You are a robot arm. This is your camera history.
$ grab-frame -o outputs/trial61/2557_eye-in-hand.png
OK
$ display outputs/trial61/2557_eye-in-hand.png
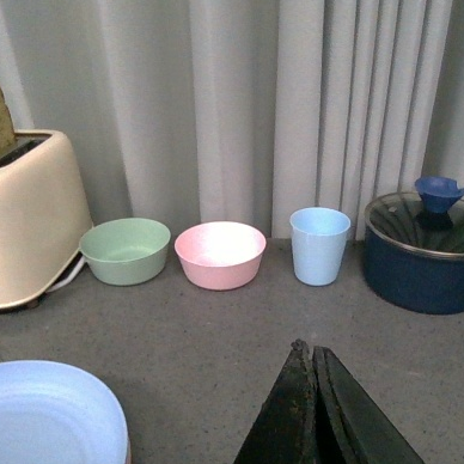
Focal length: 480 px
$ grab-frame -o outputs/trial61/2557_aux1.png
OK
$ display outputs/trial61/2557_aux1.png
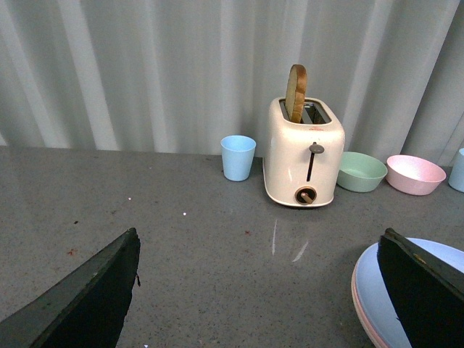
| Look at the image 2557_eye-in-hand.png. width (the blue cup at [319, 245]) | 6.5 centimetres |
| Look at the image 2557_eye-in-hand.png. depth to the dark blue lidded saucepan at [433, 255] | 51.9 centimetres |
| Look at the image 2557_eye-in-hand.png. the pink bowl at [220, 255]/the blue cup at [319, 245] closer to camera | The blue cup |
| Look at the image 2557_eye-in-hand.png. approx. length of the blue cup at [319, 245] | 10.7 centimetres |
